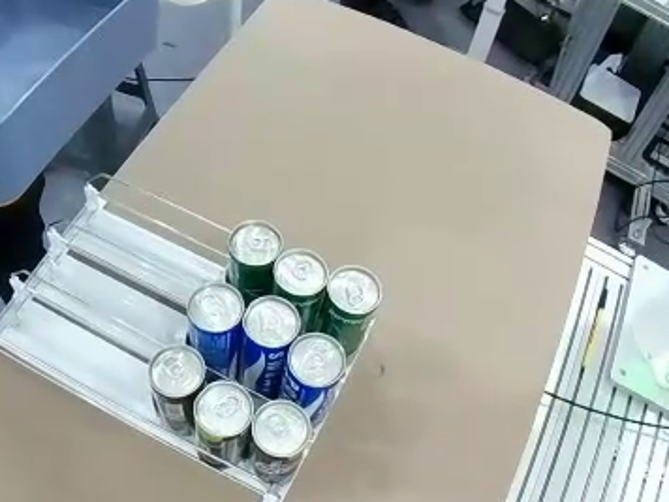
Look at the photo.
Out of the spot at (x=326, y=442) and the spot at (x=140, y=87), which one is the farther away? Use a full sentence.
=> In this photo, of the spot at (x=326, y=442) and the spot at (x=140, y=87), the more distant one is the spot at (x=140, y=87).
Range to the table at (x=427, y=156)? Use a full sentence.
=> The table at (x=427, y=156) appears at a camera distance of 0.93 m.
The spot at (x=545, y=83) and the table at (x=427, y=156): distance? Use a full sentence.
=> The 3D distance between the spot at (x=545, y=83) and the table at (x=427, y=156) comes to 1.69 m.
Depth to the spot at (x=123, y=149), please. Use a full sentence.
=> Seen from the camera, the spot at (x=123, y=149) lies at a depth of 1.85 m.
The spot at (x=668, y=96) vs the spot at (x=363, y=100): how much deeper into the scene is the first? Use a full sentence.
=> The depth of the spot at (x=668, y=96) exceeds that of the spot at (x=363, y=100) by 0.81 m.
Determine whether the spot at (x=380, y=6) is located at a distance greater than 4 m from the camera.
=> no
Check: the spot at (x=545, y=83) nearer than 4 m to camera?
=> yes
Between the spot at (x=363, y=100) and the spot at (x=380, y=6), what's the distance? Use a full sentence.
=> As the crow flies, the spot at (x=363, y=100) to the spot at (x=380, y=6) is 1.66 m.
